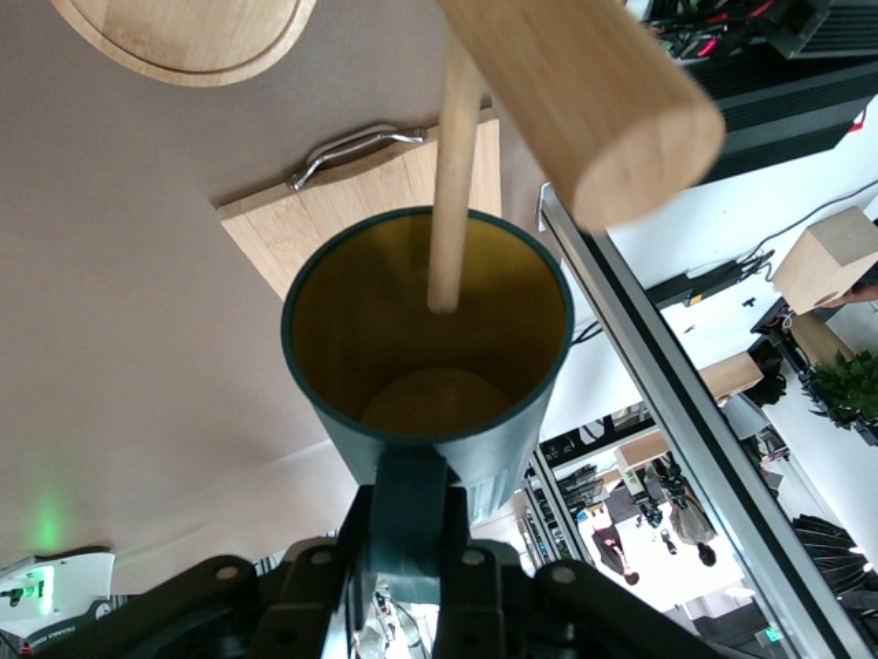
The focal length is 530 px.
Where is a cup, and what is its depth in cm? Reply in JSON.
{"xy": [427, 345], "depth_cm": 21.2}
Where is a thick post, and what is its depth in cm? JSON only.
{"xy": [585, 105], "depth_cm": 7.3}
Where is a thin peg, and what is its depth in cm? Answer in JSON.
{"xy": [456, 179], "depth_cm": 13.2}
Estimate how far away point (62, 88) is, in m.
0.310
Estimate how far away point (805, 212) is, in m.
0.878
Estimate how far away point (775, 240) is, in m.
0.943
